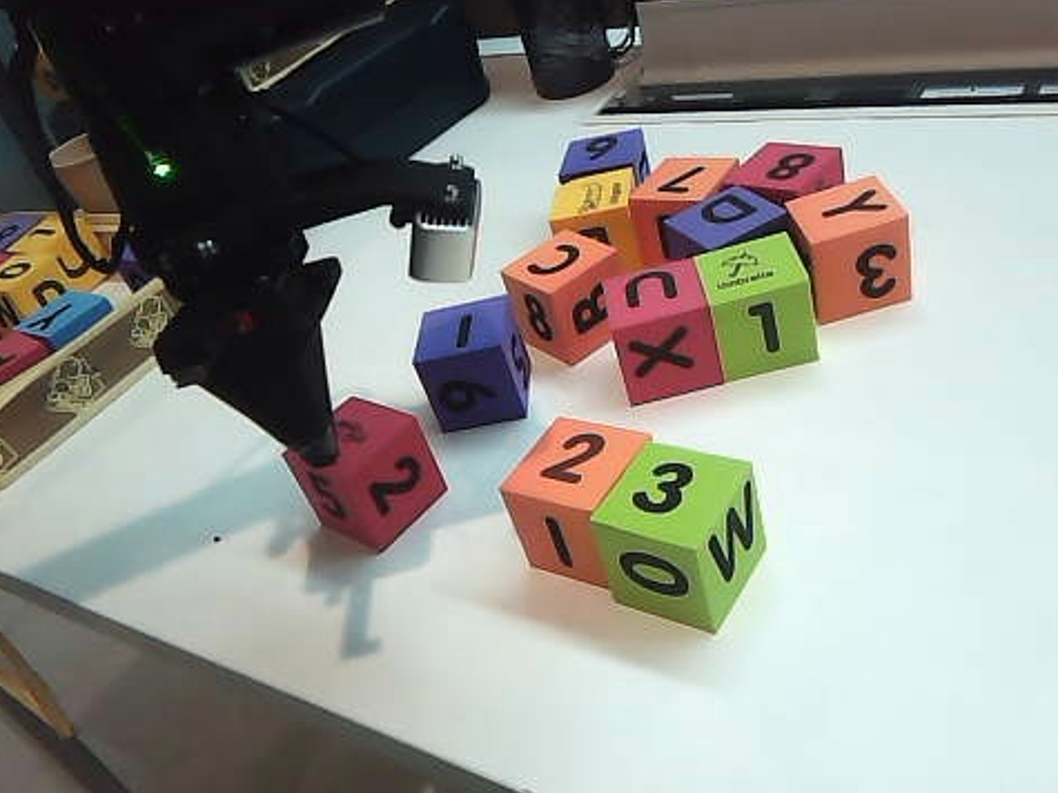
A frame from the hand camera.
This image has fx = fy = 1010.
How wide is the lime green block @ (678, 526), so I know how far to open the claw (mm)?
72 mm.
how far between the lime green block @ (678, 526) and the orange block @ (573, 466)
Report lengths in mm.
63 mm.
